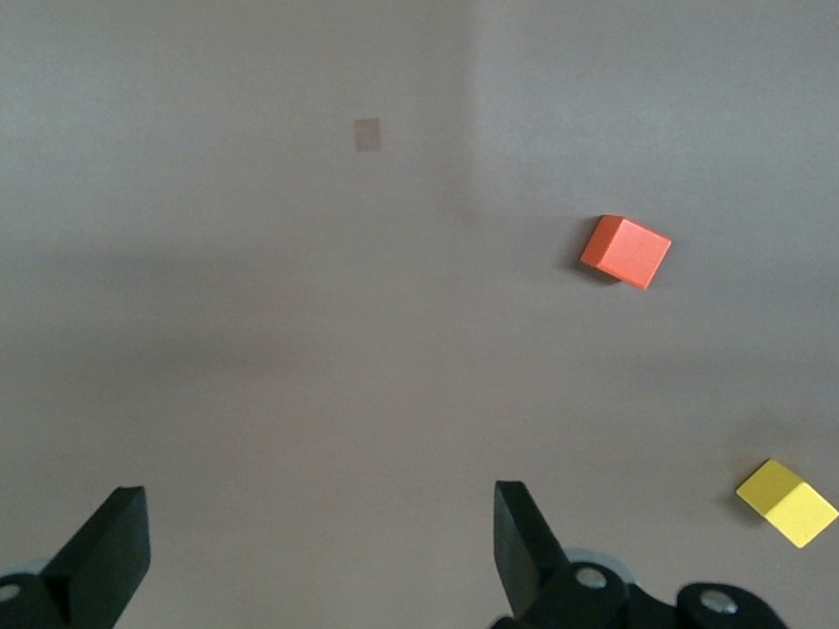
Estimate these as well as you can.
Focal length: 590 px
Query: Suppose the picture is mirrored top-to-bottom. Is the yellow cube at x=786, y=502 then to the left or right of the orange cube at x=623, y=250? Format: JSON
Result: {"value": "right"}
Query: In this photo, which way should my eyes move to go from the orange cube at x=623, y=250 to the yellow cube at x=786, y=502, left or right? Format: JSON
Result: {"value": "right"}
